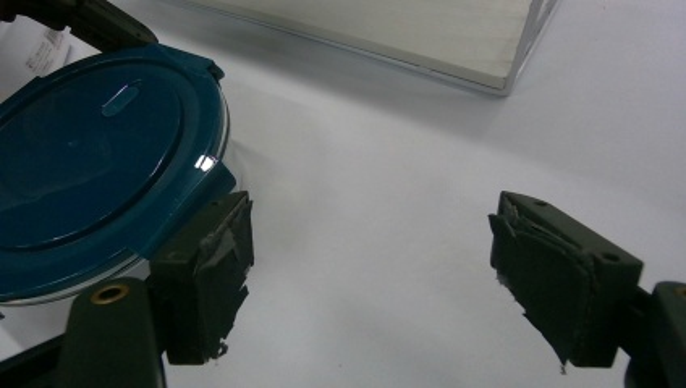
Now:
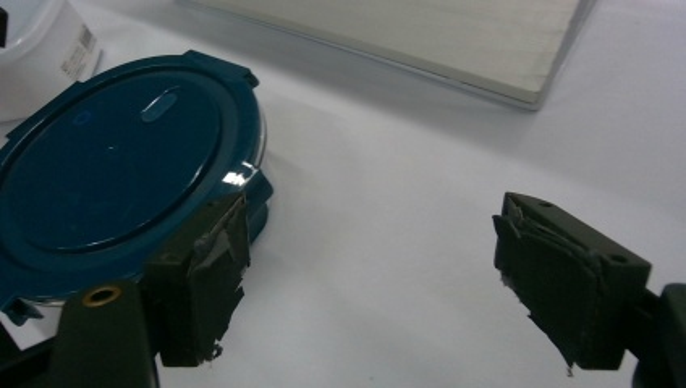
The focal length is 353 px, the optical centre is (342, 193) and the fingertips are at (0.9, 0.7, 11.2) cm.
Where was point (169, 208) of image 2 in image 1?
[129, 202]
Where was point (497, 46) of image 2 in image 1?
[466, 32]
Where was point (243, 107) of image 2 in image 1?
[205, 100]
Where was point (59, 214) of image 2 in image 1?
[17, 210]
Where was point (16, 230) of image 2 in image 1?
out of view
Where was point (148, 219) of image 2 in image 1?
[109, 211]
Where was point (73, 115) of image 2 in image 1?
[32, 111]
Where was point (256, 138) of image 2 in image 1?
[217, 130]
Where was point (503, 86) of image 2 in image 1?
[472, 73]
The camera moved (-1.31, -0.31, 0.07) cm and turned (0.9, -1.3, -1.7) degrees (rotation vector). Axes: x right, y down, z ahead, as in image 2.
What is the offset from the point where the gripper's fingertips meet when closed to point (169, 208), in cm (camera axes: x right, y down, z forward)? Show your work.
Match in image 1: (129, 202)
Lens distortion: small
Corrected for the turn = (129, 202) rotated by (-0.9, 1.3, 1.7) degrees = (139, 201)
Shift in x = 139 - 169 = -30 px
Pixels from centre = 139 - 342 = -203 px
Depth = (focal length * move right - pixels from centre * move ahead) / shift = (353 * (-1.31) - (-203) * 0.07) / (-30) = (-462.43 - (-14.21)) / (-30) = -448.22 / (-30) = 14.9 cm
Right of the camera = (x - centre x) * depth / focal length = (169 - 342) * 14.9 / 353 = -7.3 cm
Down from the camera = (y - centre y) * depth / focal length = (208 - 193) * 14.9 / 353 = 0.6 cm
Offset = (right, down, depth) - fingertips = (-7.3, 0.6, 14.9) - (0.9, 0.7, 11.2) = (-8.2, -0.1, 3.7) cm
Is that point where the fingertips would close? no
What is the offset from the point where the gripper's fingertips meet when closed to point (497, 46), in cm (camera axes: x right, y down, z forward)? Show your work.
Match in image 1: (466, 32)
Lens distortion: small
Corrected for the turn = (466, 32) rotated by (-0.9, 1.3, 1.7) degrees = (479, 41)
Shift in x = 479 - 497 = -18 px
Pixels from centre = 479 - 342 = 137 px
Depth = (focal length * move right - pixels from centre * move ahead) / shift = (353 * (-1.31) - 137 * 0.07) / (-18) = (-462.43 - 9.59) / (-18) = -472.02 / (-18) = 26.2 cm
Right of the camera: about 11.6 cm
Down from the camera: about -11.1 cm
Offset = (right, down, depth) - fingertips = (11.6, -11.1, 26.2) - (0.9, 0.7, 11.2) = (10.7, -11.8, 15.0) cm
Is that point where the fingertips would close? no
